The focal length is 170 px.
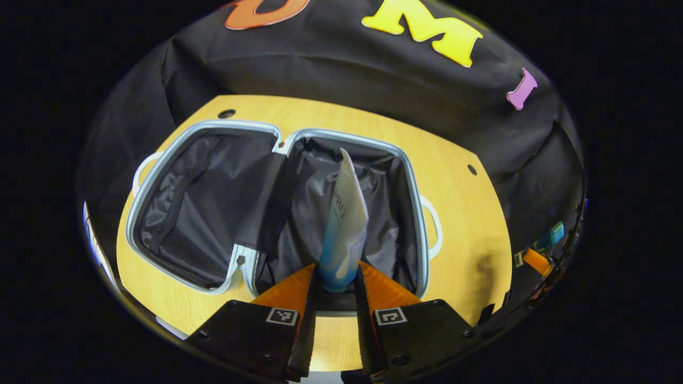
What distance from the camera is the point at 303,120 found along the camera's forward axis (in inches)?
16.24

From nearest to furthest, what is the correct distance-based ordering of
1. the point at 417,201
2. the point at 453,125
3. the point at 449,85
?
the point at 417,201
the point at 449,85
the point at 453,125

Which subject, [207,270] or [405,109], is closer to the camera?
[207,270]

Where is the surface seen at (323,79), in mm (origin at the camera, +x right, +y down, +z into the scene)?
(-49, -392, 396)

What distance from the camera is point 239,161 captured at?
247mm

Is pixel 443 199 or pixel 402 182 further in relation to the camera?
pixel 443 199

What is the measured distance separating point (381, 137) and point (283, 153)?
305mm

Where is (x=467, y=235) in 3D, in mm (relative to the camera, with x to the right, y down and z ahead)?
(324, 116, 334)

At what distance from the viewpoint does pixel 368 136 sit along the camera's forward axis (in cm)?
43.4

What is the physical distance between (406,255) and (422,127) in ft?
1.783

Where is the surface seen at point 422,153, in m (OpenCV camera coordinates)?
(0.248, -0.142, 0.456)

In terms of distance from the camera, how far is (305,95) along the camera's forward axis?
45.3cm

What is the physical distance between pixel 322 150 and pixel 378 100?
1.059ft

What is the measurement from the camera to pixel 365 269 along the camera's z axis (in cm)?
12.5

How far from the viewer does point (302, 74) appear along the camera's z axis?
0.379m

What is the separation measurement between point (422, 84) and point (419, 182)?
1.182 feet

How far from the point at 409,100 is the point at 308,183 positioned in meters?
0.455

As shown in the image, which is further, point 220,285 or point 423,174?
point 423,174

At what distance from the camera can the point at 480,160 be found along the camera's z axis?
0.629 meters

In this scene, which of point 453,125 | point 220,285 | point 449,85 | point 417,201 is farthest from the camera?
point 453,125

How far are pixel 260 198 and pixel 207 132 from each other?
0.770ft

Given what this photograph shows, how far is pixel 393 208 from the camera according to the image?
30.4 cm

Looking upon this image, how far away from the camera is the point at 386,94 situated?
434 millimetres
